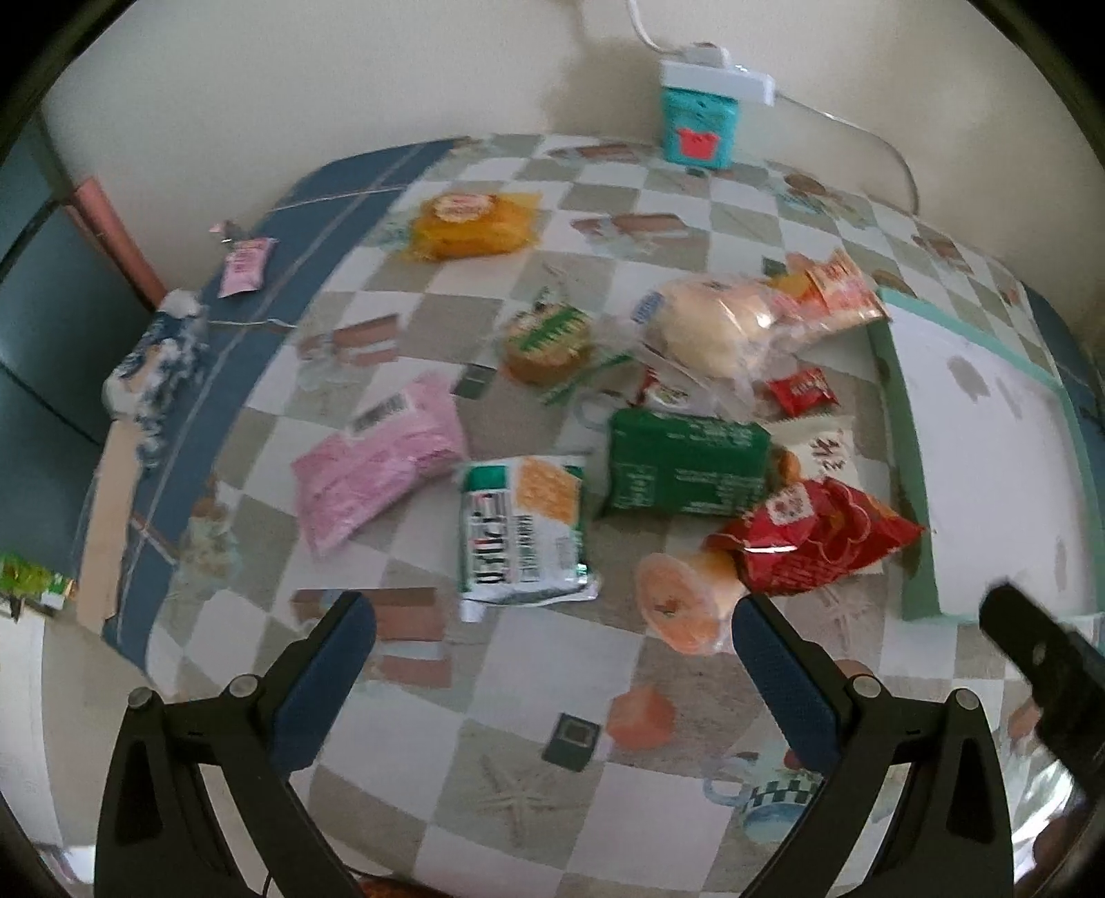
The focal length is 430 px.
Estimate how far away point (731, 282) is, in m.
0.17
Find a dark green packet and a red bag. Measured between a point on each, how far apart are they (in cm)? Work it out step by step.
Dark green packet: pixel (669, 463), depth ≈ 17.8 cm
Red bag: pixel (811, 535), depth ≈ 13.0 cm
Offset in the image plane ≈ 5.0 cm
Depth offset = 17.8 − 13.0 = 4.8 cm
Straight-line distance = √(offset in the image plane² + depth offset²) = √(5.0² + 4.8²) = 6.9 cm
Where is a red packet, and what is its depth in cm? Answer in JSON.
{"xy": [803, 391], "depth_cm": 21.0}
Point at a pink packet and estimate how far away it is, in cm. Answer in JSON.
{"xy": [408, 441], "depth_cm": 19.8}
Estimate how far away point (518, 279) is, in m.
0.28
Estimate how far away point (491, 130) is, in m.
0.42
